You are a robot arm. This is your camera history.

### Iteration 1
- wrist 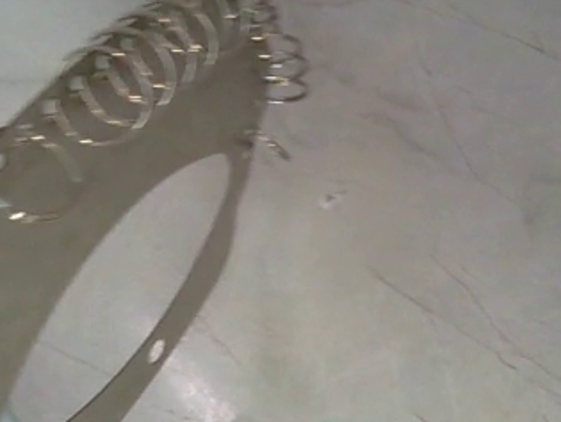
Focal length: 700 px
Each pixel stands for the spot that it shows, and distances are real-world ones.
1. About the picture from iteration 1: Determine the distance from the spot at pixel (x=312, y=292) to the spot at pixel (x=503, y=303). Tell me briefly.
Around 6.9 cm, point to point.
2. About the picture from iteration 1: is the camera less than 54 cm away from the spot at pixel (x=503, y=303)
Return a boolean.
true

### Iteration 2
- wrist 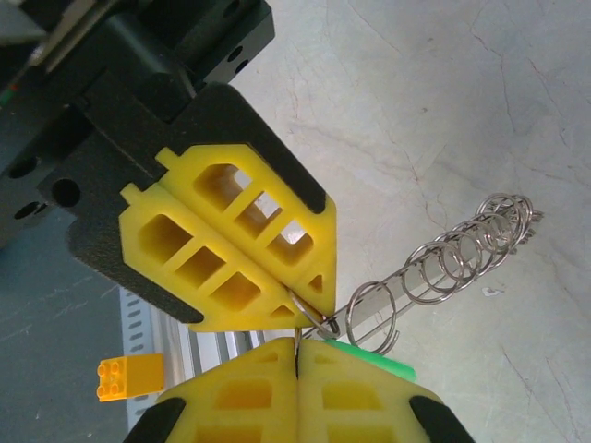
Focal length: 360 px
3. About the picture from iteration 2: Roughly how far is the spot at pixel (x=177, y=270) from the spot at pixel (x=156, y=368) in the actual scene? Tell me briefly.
Just about 26.4 cm.
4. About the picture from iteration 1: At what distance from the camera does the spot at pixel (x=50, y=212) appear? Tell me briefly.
Approximately 15.7 cm.
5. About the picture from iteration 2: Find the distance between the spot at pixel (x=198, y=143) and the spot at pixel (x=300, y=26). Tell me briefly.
Best guess: 32.0 cm.
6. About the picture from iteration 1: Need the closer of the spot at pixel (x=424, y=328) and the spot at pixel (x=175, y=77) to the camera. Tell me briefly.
Should be the spot at pixel (x=175, y=77).
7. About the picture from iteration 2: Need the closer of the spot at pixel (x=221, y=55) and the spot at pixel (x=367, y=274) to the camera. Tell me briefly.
the spot at pixel (x=221, y=55)
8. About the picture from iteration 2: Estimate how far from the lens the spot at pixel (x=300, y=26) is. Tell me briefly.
Close to 34.6 cm.
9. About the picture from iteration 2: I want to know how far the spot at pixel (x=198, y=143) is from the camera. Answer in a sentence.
It's roughly 7.8 cm from the lens.
